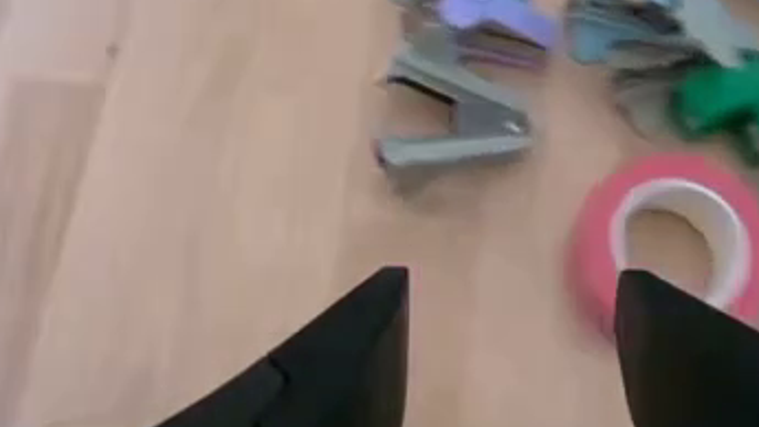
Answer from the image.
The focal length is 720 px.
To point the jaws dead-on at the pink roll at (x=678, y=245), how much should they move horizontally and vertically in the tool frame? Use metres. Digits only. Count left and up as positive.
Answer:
-0.065, -0.050
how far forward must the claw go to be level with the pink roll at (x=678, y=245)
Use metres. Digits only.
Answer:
0.125
